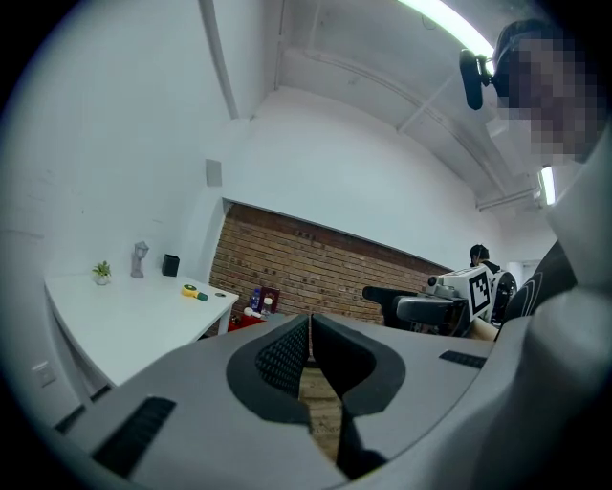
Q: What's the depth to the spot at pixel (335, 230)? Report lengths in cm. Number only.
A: 126
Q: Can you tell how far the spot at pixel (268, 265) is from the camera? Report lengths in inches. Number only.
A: 50
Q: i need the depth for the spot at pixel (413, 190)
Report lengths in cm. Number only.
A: 139
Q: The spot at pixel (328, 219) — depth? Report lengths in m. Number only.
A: 1.22
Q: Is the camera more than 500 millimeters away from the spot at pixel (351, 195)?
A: yes
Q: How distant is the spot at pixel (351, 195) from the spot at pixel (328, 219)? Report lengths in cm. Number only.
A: 33
